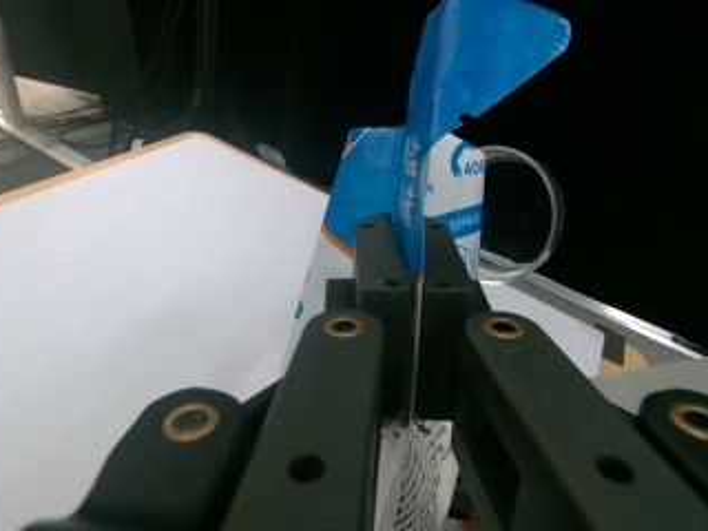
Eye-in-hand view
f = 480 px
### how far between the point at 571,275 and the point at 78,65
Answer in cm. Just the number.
176.9

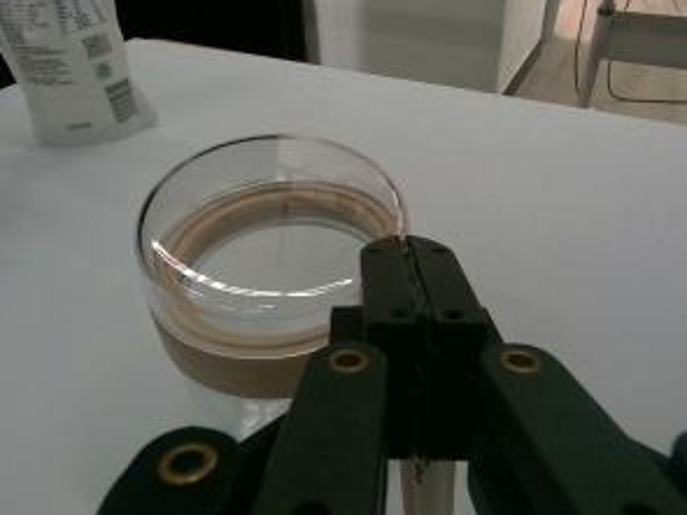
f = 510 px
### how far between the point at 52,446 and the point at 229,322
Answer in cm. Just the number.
14.8

